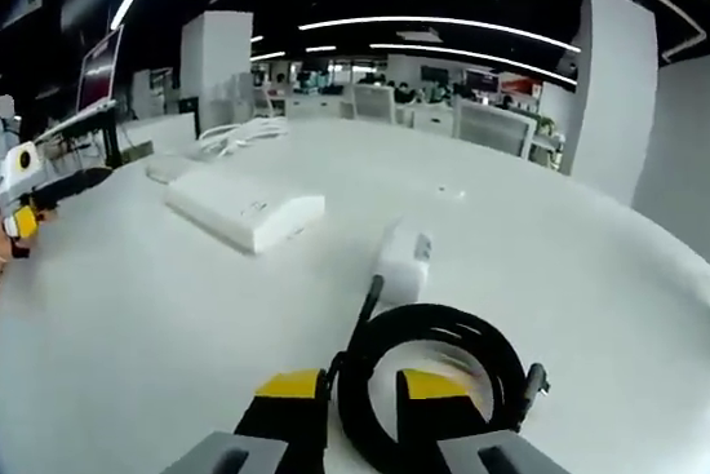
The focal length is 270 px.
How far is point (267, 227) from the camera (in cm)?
22.0
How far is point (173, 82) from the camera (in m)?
3.33
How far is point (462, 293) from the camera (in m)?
0.21
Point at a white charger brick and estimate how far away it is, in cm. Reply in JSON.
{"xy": [403, 261], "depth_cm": 16.7}
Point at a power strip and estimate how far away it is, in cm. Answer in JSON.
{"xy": [244, 211], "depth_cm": 22.7}
